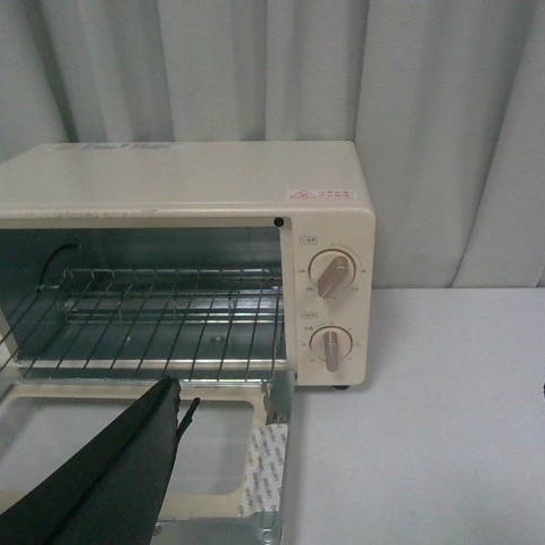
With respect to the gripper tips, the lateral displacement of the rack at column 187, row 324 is 13.9cm to the left.
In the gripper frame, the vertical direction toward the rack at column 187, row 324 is down.
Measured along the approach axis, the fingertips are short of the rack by 32.1cm.
